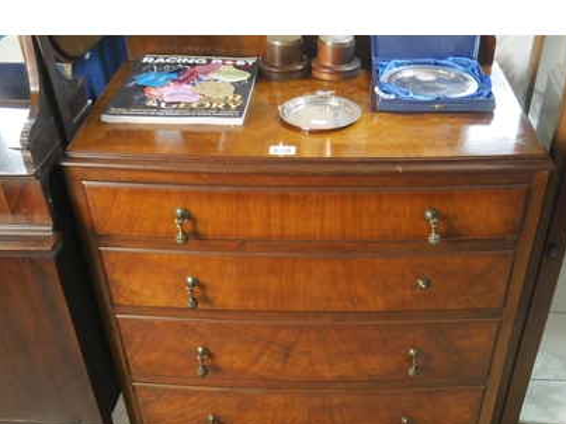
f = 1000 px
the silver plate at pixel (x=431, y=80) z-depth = 168 centimeters
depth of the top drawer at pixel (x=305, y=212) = 155 centimeters
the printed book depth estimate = 163 centimeters
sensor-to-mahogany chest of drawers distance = 162 centimeters
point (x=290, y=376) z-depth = 177 centimeters
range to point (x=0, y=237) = 155 centimeters
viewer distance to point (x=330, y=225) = 156 centimeters
